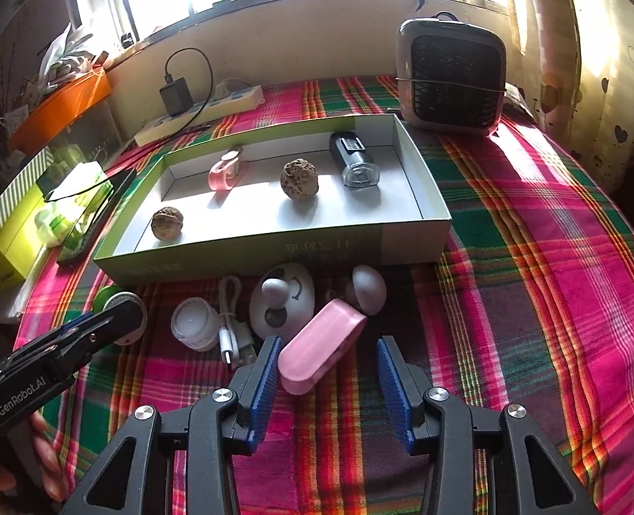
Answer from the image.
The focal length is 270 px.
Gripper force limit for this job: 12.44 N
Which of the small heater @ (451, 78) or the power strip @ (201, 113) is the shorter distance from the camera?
I'd say the small heater.
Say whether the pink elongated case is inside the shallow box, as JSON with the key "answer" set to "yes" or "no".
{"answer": "no"}
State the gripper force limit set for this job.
12.44 N
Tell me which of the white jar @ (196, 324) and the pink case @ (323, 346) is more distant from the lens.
The white jar sits farther back.
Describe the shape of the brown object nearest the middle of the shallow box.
It is roughly round, like a bumpy ball.
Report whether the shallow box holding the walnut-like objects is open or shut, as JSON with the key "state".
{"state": "open"}
